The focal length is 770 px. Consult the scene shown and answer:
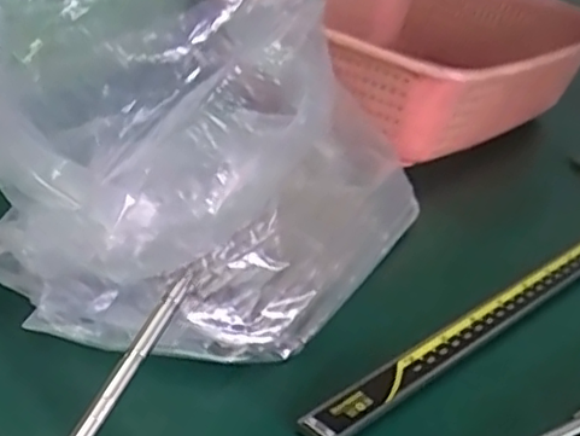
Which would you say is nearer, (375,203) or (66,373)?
(66,373)

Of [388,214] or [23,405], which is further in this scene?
[388,214]

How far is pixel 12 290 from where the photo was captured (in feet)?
1.00

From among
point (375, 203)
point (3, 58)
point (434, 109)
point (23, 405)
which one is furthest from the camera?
point (434, 109)

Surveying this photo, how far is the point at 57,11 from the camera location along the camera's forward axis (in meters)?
0.36

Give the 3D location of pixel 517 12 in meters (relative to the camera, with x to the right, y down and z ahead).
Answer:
(0.171, -0.157, 0.640)

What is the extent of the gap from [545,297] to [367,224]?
103 millimetres

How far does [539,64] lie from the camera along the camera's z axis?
1.634ft

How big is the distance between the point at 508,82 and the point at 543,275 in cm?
12.6

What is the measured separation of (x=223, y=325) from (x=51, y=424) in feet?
0.26

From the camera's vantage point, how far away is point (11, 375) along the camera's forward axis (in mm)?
296

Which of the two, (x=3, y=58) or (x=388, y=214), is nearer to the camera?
(x=3, y=58)

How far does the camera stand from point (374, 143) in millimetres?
401

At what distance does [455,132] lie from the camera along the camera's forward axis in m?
0.51

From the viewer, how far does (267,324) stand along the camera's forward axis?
1.015 ft

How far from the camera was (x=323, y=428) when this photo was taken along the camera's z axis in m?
0.29

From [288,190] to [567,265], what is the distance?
184 mm

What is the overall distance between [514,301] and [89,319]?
20.9 centimetres

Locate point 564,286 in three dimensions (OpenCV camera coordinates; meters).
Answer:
(0.138, 0.036, 0.421)

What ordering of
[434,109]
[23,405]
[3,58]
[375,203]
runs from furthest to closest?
[434,109] > [375,203] > [3,58] > [23,405]

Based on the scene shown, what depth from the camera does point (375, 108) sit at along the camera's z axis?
48.0cm

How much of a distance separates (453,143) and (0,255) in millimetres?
319

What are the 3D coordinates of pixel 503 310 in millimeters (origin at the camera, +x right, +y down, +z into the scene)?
(99, 45, 384)
